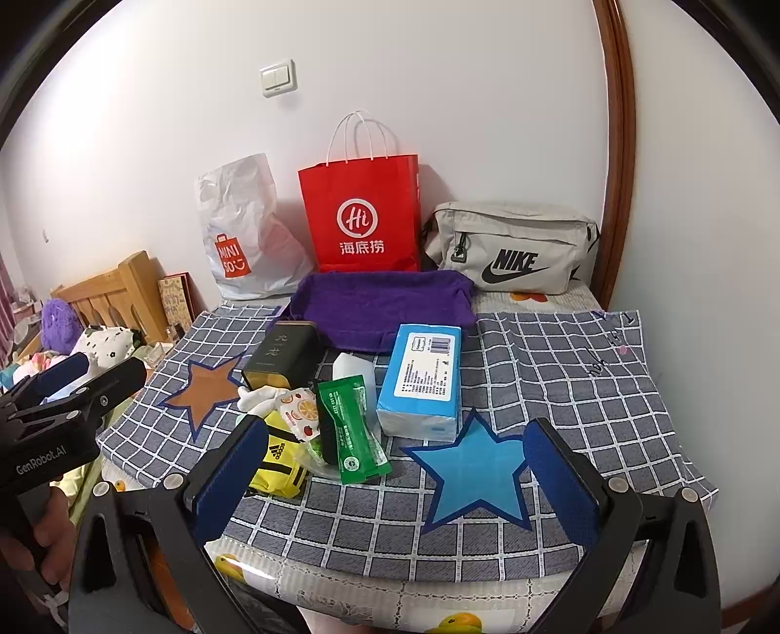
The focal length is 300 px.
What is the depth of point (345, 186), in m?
0.540
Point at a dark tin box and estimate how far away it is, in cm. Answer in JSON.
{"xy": [283, 359], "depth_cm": 39.2}
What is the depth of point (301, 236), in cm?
73.5
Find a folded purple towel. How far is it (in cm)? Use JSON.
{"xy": [385, 305], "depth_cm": 58.5}
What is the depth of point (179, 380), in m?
0.447
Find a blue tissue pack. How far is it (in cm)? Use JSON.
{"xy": [423, 381], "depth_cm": 35.0}
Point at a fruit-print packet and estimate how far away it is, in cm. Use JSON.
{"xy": [299, 412], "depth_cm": 32.0}
